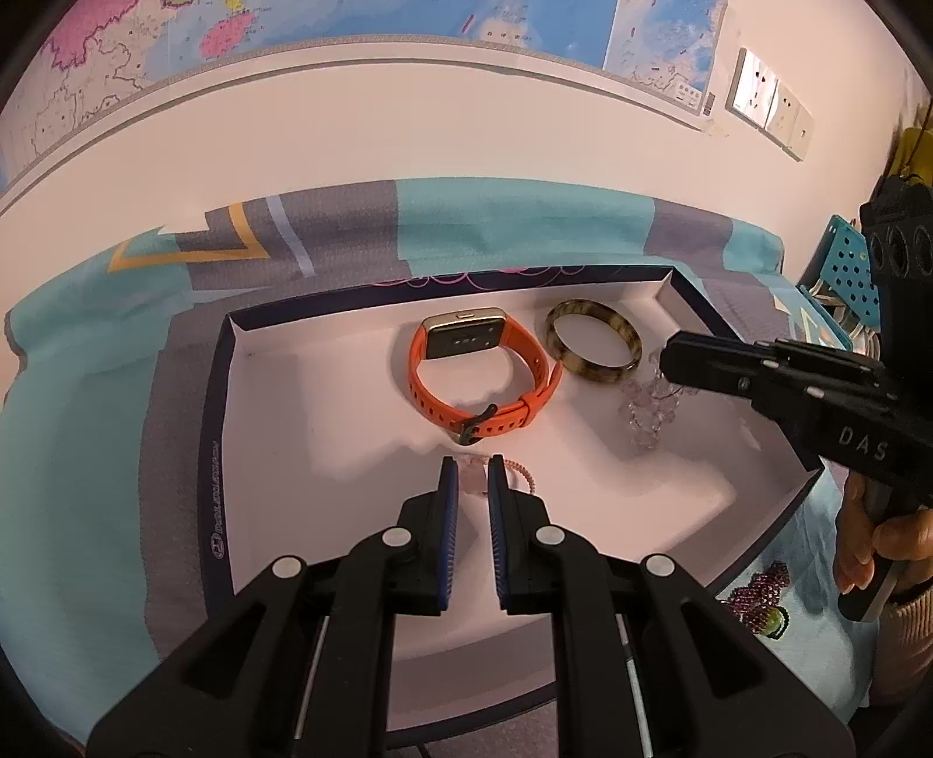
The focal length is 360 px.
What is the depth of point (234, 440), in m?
0.128
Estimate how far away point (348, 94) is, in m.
0.172
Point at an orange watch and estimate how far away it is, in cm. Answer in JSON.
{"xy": [458, 333], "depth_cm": 17.2}
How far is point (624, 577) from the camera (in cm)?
6.8
